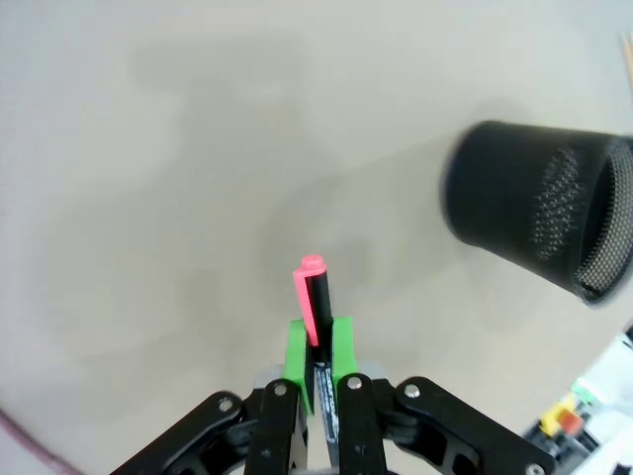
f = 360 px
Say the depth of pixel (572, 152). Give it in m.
0.121 m or so.
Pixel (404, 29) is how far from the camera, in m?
That's 0.164 m.
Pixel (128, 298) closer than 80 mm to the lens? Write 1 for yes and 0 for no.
0
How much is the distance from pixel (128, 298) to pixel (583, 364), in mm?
Roughly 480 mm.
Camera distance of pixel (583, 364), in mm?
The depth is 344 mm.
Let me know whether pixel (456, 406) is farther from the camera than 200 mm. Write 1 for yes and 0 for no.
0
